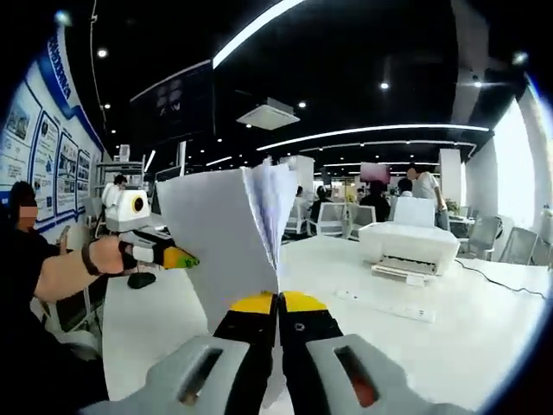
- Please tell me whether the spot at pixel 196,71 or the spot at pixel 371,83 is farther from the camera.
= spot at pixel 371,83
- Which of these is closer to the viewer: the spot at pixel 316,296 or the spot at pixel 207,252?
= spot at pixel 207,252
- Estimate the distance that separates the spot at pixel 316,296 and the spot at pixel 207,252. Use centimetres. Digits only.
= 36.6
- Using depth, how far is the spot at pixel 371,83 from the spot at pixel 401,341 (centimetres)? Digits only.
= 331.7
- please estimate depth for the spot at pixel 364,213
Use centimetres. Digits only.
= 224.6
